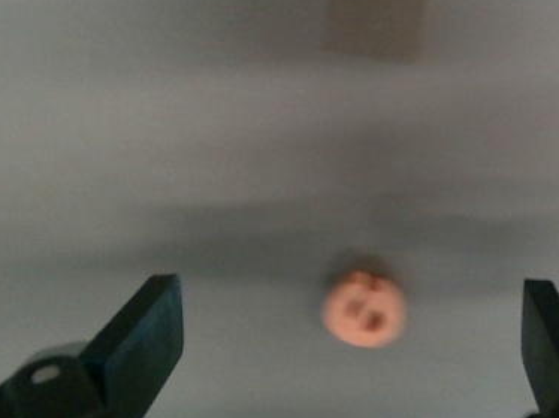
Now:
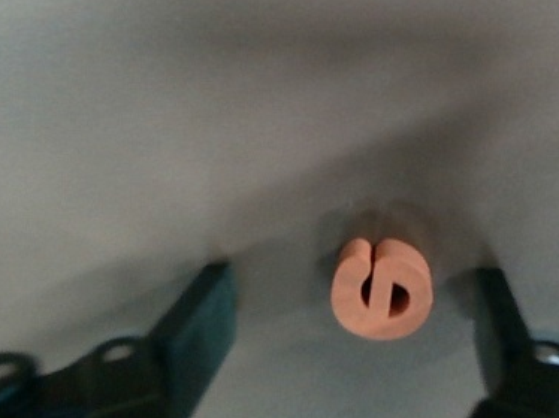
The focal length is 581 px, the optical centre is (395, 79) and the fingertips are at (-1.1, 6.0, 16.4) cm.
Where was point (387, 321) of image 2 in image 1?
[363, 333]
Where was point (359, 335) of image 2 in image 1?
[341, 338]
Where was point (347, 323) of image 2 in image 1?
[334, 326]
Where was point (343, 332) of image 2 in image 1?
[324, 329]
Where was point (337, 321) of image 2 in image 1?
[322, 321]
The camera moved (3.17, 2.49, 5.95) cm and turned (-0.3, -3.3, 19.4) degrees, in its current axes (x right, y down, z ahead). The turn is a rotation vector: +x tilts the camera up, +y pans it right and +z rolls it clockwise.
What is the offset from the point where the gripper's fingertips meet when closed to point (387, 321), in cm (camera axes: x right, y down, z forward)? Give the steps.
Same point in image 1: (363, 333)
Lens distortion: small
Corrected for the turn = (363, 333) rotated by (0.3, 3.3, -19.4) degrees = (482, 321)
Parallax in x = 482 − 387 = 95 px
Pixels from centre = 482 − 395 = 87 px
Depth = (focal length × move right − pixels from centre × move ahead) ÷ parallax = (581 × 3.17 − 87 × 5.95) ÷ 95 = (1841.77 − 517.65) ÷ 95 = 1324.12 ÷ 95 = 13.9 cm
Right of the camera = (x − centre x) × depth ÷ focal length = (387 − 395) × 13.9 ÷ 581 = -0.2 cm
Down from the camera = (y − centre y) × depth ÷ focal length = (321 − 79) × 13.9 ÷ 581 = 5.8 cm
Offset = (right, down, depth) − fingertips = (-0.2, 5.8, 13.9) − (-1.1, 6.0, 16.4) = (0.9, -0.2, -2.5) cm
Would the fingertips close on that exact spot? yes
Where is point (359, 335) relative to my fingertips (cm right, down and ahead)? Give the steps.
Same point in image 1: (341, 338)
Lens distortion: small
Corrected for the turn = (341, 338) rotated by (0.3, 3.3, -19.4) degrees = (462, 332)
Parallax in x = 462 − 359 = 103 px
Pixels from centre = 462 − 395 = 67 px
Depth = (focal length × move right − pixels from centre × move ahead) ÷ parallax = (581 × 3.17 − 67 × 5.95) ÷ 103 = (1841.77 − 398.65) ÷ 103 = 1443.12 ÷ 103 = 14.0 cm
Right of the camera = (x − centre x) × depth ÷ focal length = (359 − 395) × 14.0 ÷ 581 = -0.9 cm
Down from the camera = (y − centre y) × depth ÷ focal length = (335 − 79) × 14.0 ÷ 581 = 6.2 cm
Offset = (right, down, depth) − fingertips = (-0.9, 6.2, 14.0) − (-1.1, 6.0, 16.4) = (0.2, 0.2, -2.4) cm
Would the fingertips close on that exact spot? yes
